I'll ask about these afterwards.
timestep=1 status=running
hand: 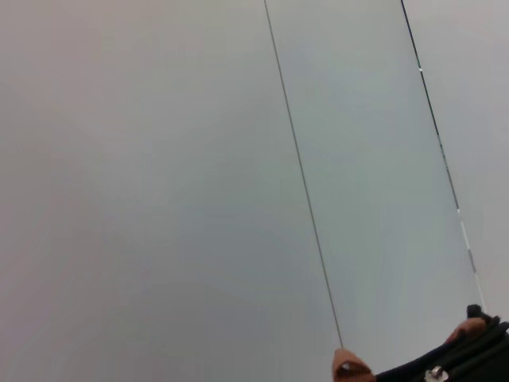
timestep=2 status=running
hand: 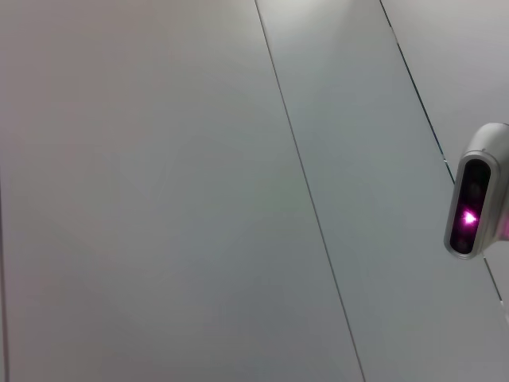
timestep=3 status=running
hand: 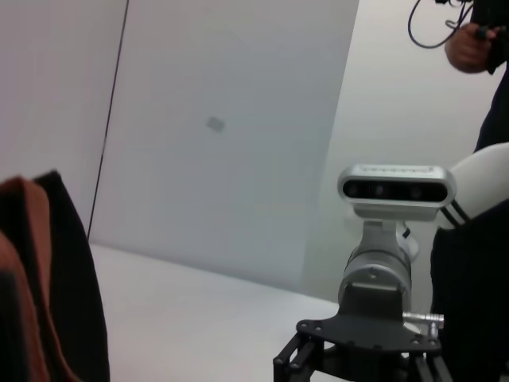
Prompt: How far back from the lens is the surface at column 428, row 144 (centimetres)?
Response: 121.6cm or so.

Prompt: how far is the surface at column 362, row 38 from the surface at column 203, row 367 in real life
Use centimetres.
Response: Looks like 92.9cm.

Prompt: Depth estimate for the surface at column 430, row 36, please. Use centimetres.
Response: 117.5cm or so.

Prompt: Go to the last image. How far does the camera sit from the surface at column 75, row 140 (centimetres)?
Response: I'd estimate 78.6cm.

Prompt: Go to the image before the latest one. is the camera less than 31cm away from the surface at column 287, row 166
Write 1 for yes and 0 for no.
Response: 0

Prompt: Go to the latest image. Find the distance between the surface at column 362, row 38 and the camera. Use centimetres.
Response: Roughly 119.3cm.

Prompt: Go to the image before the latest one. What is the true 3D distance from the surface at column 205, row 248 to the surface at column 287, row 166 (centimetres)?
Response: approx 17.7cm

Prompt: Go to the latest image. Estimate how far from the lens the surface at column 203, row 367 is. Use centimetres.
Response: It's roughly 53.8cm from the lens.

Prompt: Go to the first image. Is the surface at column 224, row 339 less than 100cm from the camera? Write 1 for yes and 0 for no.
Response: 1

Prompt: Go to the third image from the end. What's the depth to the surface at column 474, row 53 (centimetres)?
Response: 79.6cm or so.

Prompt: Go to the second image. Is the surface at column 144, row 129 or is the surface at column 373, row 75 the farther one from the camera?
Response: The surface at column 373, row 75 is further away.

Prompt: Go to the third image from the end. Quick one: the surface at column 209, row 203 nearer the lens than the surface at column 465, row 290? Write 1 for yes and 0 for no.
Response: 1

